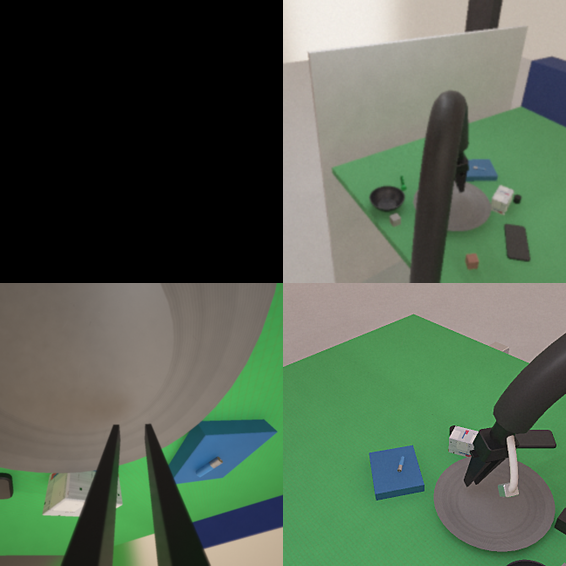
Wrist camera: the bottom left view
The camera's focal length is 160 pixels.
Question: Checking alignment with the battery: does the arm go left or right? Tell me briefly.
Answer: Right, judging by the image.

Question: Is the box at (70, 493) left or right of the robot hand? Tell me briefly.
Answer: Left, I think.

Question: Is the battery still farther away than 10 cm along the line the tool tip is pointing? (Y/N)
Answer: N

